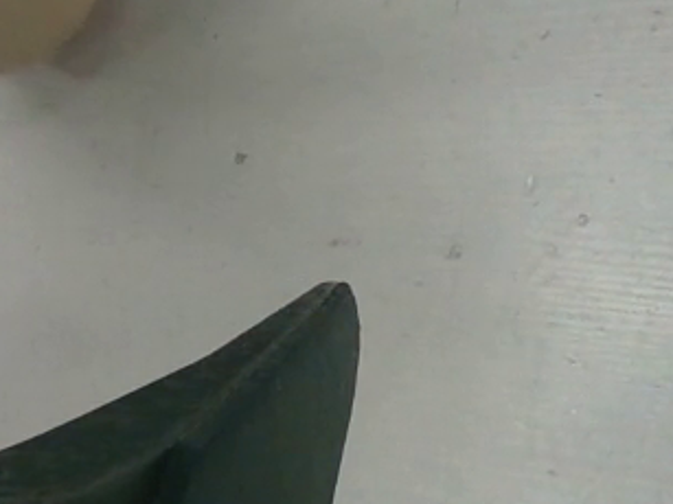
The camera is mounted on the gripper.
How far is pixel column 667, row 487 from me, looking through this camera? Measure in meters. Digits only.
0.260
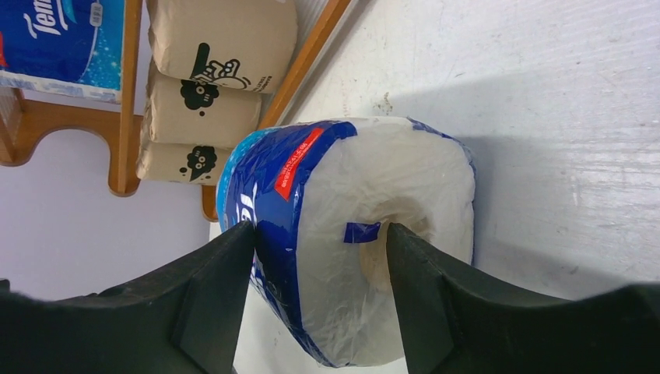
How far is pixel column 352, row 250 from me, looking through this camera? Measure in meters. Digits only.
0.131
